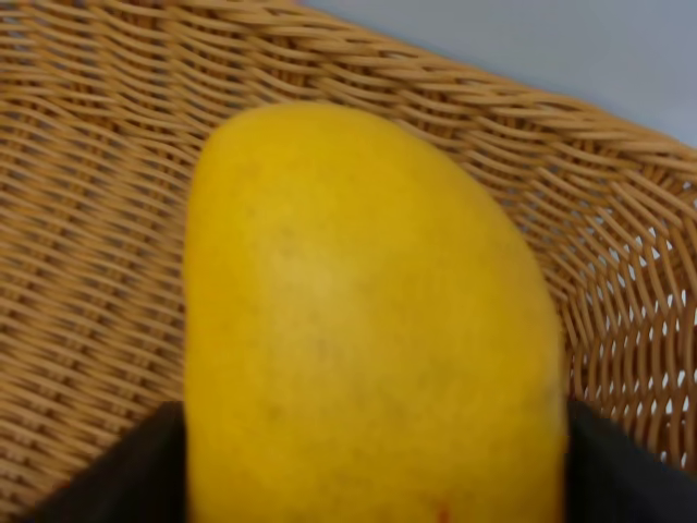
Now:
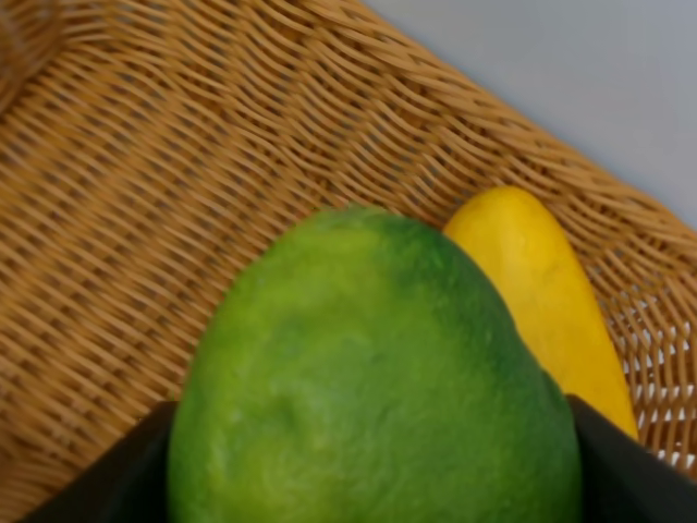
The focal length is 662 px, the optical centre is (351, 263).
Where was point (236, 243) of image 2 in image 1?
[154, 254]
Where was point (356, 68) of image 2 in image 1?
[219, 38]
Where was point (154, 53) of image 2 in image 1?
[33, 84]
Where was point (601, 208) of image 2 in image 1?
[517, 122]
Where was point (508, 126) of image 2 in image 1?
[389, 58]
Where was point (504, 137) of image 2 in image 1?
[389, 71]
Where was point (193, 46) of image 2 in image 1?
[64, 64]
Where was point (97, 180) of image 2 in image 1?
[2, 222]
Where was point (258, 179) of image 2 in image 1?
[164, 185]
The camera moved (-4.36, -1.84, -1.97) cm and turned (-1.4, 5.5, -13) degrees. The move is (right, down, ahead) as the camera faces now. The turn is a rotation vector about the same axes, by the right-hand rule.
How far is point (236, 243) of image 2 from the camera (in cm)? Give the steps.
Match in image 1: (154, 254)
Lens distortion: small
Without the rotation = (154, 254) rotated by (1.4, -5.5, 13) degrees = (92, 184)
Parallax in x = 92 - 236 = -144 px
Pixels from centre = 92 - 351 = -259 px
Depth = (focal length * move right - pixels from centre * move ahead) / parallax = (662 * (-4.36) - (-259) * (-1.97)) / (-144) = (-2886.32 - 510.23) / (-144) = -3396.55 / (-144) = 23.6 cm
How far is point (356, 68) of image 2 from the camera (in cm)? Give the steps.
Match in image 1: (219, 38)
Lens distortion: small
Without the rotation = (219, 38) rotated by (1.4, -5.5, 13) degrees = (209, -17)
Parallax in x = 209 - 356 = -147 px
Pixels from centre = 209 - 351 = -142 px
Depth = (focal length * move right - pixels from centre * move ahead) / parallax = (662 * (-4.36) - (-142) * (-1.97)) / (-147) = (-2886.32 - 279.74) / (-147) = -3166.06 / (-147) = 21.5 cm
